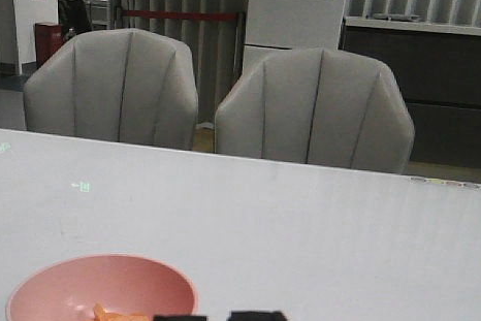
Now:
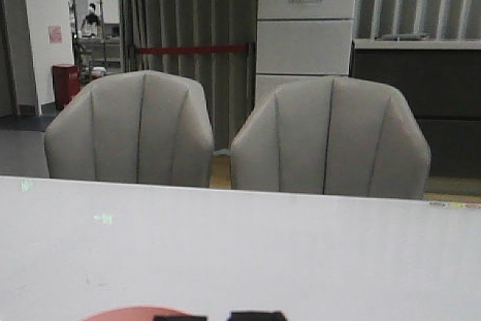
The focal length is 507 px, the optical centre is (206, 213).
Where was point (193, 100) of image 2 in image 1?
[180, 62]
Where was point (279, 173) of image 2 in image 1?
[262, 142]
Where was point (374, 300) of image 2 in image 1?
[351, 266]
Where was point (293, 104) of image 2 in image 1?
[281, 73]
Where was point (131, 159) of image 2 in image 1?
[113, 120]
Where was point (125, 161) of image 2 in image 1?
[107, 122]
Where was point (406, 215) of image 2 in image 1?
[387, 187]
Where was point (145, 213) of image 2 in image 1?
[124, 170]
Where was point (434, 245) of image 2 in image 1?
[412, 217]
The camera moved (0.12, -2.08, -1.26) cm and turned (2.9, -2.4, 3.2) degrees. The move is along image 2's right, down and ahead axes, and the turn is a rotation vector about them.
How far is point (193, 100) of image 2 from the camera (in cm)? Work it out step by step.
Same point in image 1: (180, 62)
Lens distortion: small
With the camera's turn undone = (180, 62) rotated by (-2.9, 2.4, -3.2) degrees = (194, 91)
Shift in y = 91 - 100 = -9 px, too small to triangulate
Estimated depth ~ 137.7 cm
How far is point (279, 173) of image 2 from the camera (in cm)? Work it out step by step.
Same point in image 1: (262, 142)
Lens distortion: small
With the camera's turn undone = (262, 142) rotated by (-2.9, 2.4, -3.2) degrees = (280, 164)
Shift in y = 164 - 173 = -9 px, too small to triangulate
Estimated depth ~ 133.0 cm
